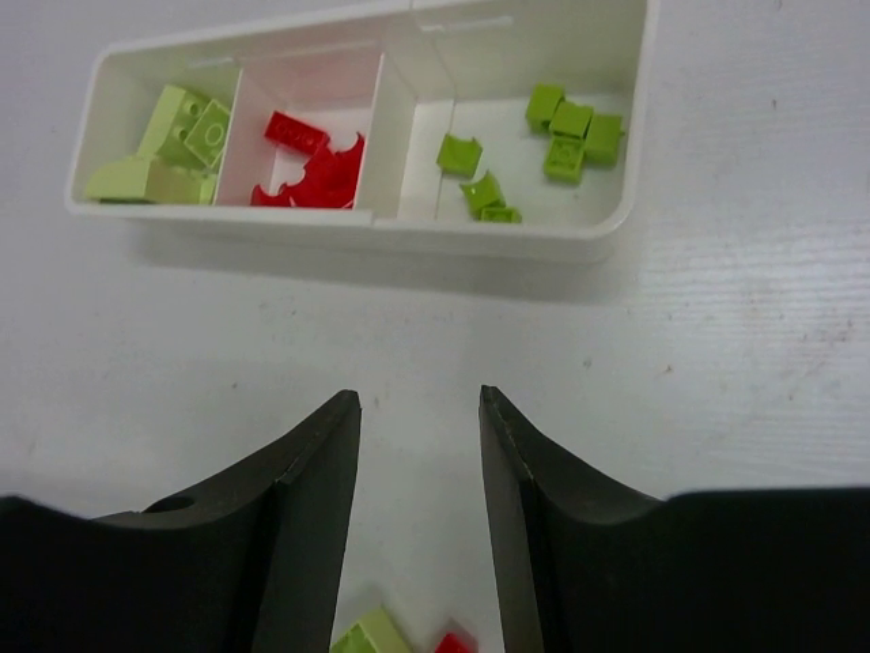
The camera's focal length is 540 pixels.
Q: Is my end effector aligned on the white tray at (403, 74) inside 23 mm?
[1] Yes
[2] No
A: 1
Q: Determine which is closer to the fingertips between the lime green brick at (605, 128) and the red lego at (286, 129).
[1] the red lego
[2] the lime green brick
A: 2
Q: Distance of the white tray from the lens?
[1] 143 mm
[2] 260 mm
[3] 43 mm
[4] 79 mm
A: 2
